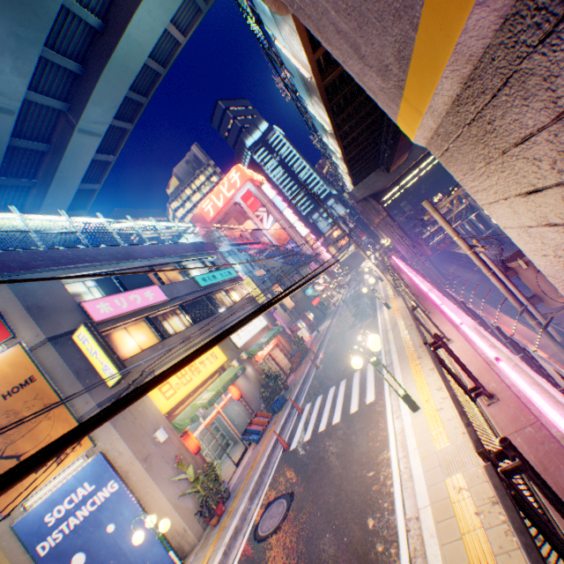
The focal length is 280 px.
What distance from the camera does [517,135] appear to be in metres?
2.05

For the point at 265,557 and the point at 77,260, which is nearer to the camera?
the point at 265,557

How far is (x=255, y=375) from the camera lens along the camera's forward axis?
17953 millimetres

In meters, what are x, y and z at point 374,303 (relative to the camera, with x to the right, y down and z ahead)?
(7.40, 1.73, 22.66)

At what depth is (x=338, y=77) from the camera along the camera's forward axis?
35.9ft

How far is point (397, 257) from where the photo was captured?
1273 inches

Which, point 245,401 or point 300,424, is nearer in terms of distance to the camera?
point 300,424

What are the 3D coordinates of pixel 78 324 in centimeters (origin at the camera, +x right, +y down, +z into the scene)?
(-814, 171, 1130)

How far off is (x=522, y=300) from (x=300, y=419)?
380 inches

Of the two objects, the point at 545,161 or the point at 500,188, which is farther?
the point at 500,188

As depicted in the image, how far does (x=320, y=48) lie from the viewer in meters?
8.29

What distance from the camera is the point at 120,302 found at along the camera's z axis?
1332cm

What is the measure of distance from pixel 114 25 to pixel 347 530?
26.4 meters

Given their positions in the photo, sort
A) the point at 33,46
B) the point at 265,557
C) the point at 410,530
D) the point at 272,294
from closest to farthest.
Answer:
the point at 410,530 < the point at 265,557 < the point at 33,46 < the point at 272,294

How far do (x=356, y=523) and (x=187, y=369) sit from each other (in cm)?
1031

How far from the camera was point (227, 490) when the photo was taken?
10812 mm

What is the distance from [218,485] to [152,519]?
14.7ft

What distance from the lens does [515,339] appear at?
7395 millimetres

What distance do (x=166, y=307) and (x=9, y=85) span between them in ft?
48.5

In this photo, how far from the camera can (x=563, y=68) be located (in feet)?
4.67

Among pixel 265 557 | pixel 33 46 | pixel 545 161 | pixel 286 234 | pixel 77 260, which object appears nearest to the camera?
pixel 545 161

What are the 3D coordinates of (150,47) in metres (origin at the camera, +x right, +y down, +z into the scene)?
(-8.73, -15.56, 18.69)

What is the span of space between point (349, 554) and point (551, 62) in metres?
7.46
